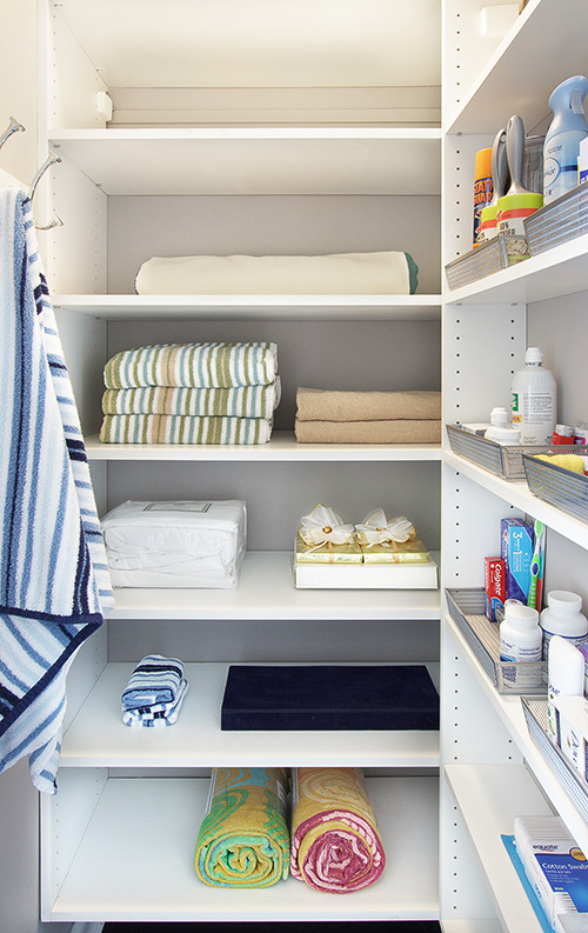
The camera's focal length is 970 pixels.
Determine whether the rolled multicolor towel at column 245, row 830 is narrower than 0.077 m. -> No
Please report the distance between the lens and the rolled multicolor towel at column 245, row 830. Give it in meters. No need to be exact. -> Maybe 1.8 m.
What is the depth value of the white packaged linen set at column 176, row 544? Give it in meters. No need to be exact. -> About 1.9 m.
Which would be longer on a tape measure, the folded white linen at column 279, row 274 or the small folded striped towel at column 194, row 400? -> Looks like the folded white linen.
